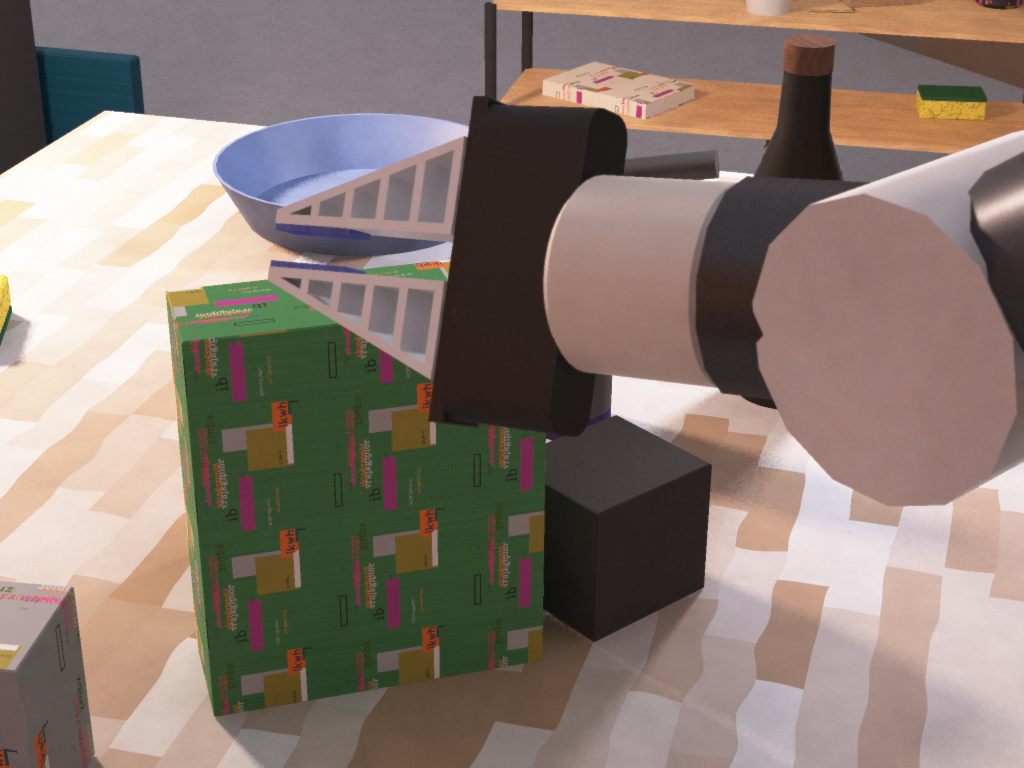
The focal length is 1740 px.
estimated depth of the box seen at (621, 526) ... 85.9 cm
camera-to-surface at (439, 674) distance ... 84.9 cm
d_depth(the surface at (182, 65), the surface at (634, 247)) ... 406.5 cm
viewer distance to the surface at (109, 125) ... 161.8 cm
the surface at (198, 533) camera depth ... 77.6 cm
